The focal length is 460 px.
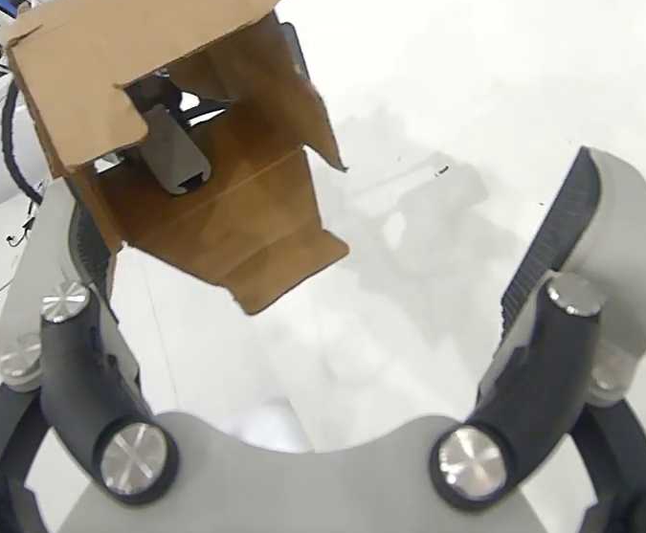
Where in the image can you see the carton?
(188,98)

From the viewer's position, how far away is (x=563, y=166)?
11.97 inches

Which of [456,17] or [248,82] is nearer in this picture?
[248,82]

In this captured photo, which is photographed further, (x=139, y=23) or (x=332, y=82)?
(x=332, y=82)

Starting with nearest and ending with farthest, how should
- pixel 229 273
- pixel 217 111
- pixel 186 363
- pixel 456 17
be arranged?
pixel 229 273 → pixel 217 111 → pixel 456 17 → pixel 186 363

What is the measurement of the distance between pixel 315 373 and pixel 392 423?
2.70 inches

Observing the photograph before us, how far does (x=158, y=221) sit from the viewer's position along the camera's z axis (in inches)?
7.04

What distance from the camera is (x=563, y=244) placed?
0.089 meters

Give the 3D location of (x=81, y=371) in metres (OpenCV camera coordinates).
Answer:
(-0.038, 0.017, 0.076)

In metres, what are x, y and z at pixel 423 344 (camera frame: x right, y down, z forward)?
(0.068, 0.050, 0.327)

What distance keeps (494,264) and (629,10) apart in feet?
0.676

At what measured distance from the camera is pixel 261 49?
0.517ft

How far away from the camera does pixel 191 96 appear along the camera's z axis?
0.700 ft

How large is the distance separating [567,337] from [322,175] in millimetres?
365

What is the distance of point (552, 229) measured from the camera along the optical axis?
3.77 inches

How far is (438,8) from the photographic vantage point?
1.327 ft

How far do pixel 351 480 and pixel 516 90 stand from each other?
0.348m

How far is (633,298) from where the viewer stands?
8.1 cm
